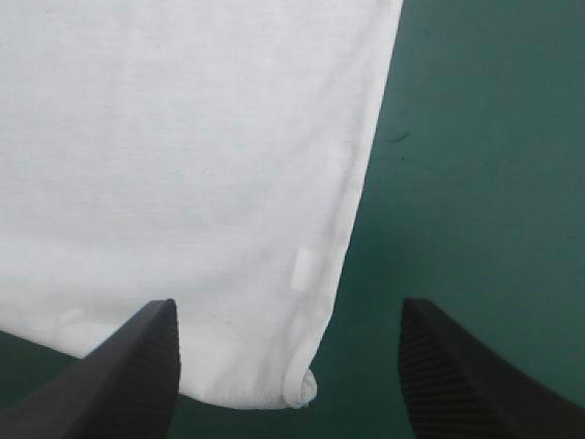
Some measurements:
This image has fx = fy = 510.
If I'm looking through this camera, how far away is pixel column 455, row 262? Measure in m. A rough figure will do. around 0.24 m
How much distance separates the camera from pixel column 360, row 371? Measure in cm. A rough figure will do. around 25 cm
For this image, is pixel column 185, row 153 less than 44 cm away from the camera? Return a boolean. true
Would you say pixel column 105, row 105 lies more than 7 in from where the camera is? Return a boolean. true
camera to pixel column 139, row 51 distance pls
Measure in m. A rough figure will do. around 0.25 m
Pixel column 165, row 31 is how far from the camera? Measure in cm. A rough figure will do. around 25 cm
